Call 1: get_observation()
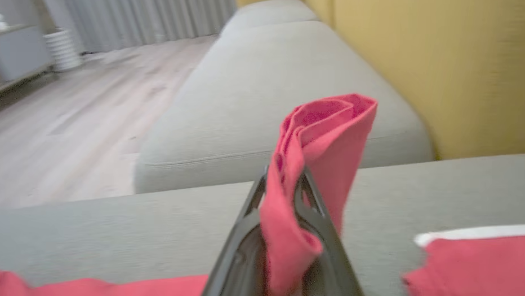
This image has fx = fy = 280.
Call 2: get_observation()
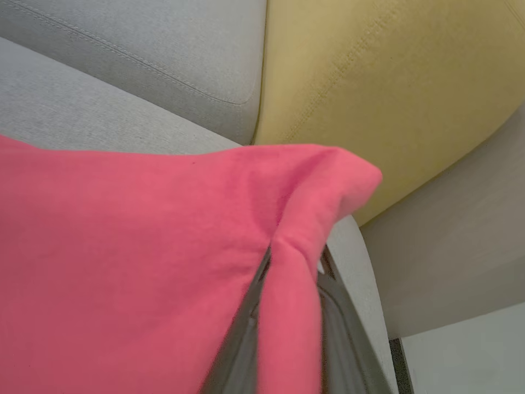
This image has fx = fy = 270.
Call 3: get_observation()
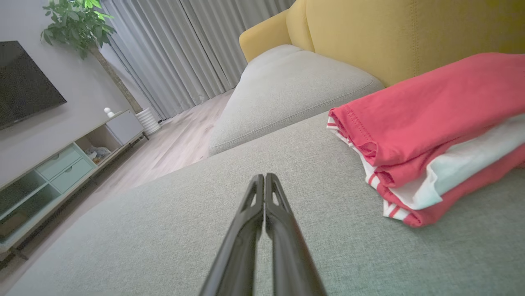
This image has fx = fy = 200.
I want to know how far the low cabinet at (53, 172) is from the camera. Around 1.658 meters
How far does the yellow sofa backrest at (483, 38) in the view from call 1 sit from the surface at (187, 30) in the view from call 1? Around 3.464 meters
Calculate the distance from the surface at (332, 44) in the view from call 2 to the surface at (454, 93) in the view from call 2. Around 0.181 meters
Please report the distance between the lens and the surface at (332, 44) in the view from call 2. Around 0.374 meters
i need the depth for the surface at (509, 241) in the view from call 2 Around 0.351 meters
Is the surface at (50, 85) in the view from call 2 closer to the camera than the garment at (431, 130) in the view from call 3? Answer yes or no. No
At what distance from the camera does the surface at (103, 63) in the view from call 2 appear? Around 0.391 meters
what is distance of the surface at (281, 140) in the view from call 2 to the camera Around 0.459 meters
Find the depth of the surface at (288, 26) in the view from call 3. Around 2.135 meters
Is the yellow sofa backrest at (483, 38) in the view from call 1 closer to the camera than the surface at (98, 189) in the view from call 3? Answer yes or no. Yes
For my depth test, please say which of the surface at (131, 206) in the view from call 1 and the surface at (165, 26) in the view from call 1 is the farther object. The surface at (165, 26) in the view from call 1
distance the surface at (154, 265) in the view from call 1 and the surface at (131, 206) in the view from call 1 Around 0.122 meters
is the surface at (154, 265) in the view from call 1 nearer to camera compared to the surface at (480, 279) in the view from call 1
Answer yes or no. No
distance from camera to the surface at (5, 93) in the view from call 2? Around 0.224 meters
